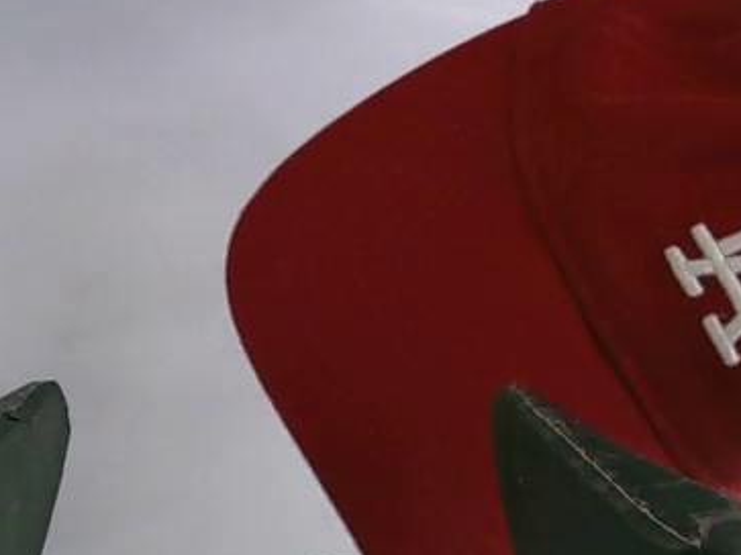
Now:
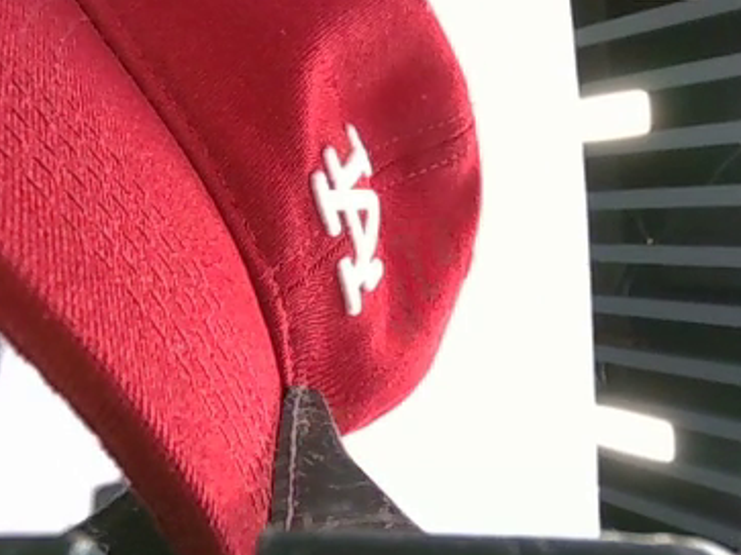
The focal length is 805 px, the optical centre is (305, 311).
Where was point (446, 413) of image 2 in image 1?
hidden
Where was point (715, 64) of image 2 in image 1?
out of view
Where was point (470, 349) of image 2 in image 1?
hidden
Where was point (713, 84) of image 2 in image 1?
out of view
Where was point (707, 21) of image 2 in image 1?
out of view
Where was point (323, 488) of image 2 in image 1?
on the gripper
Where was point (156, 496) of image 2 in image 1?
on the gripper
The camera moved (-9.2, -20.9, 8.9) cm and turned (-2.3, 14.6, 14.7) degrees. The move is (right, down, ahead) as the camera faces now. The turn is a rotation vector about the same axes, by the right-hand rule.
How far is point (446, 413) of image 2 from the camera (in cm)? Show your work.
In image 1: hidden, so can't triangulate
Depth ≈ 81.9 cm
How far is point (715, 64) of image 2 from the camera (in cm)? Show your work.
In image 1: out of view, so can't triangulate
Depth ≈ 210.6 cm
